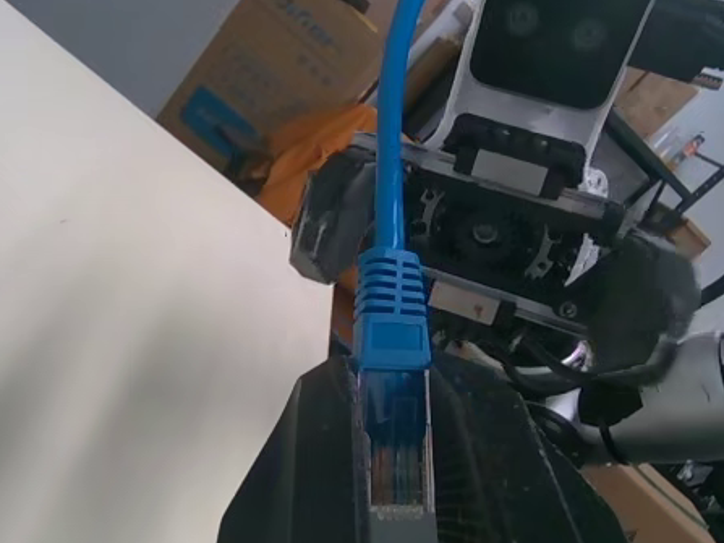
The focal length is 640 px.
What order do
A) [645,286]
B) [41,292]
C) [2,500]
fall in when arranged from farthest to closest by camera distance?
[41,292], [2,500], [645,286]

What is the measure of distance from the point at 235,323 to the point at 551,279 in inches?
11.46

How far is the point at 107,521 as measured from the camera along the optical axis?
24.4 centimetres

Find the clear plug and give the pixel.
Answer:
(400, 440)

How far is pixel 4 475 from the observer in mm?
226

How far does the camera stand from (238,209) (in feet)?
1.92

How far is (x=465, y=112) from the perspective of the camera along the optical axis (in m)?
0.19

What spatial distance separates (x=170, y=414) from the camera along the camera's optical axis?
316mm

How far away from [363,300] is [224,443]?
25.3cm

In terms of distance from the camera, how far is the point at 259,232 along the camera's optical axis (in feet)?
1.91

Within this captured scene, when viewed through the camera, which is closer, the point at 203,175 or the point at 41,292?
the point at 41,292

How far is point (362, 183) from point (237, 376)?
26.0cm

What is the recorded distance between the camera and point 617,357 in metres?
0.15

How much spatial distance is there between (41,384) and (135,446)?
0.162 ft

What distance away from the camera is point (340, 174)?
15.0 centimetres

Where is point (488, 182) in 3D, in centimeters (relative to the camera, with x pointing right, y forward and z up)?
(3.2, 16.8, 2.3)

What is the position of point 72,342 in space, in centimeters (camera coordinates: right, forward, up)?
(-14.0, 30.2, -3.4)

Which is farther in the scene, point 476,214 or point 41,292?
point 41,292
